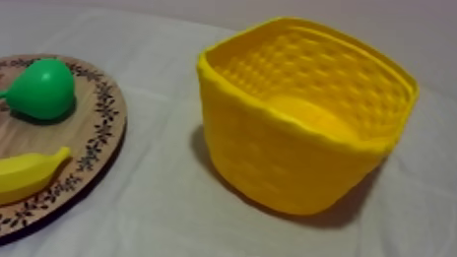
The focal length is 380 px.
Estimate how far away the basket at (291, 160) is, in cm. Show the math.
True size ≈ 16.1 cm
Opposite edges: (197, 66), (382, 159)
Apparent size = √((382 − 197)² + (159 − 66)²) = 207 px
Distance = focal length × true size ÷ apparent size = 380 × 16.1 ÷ 207 = 29.6 cm
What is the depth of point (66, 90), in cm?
34.4
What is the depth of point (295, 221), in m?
0.345
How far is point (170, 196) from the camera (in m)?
0.332
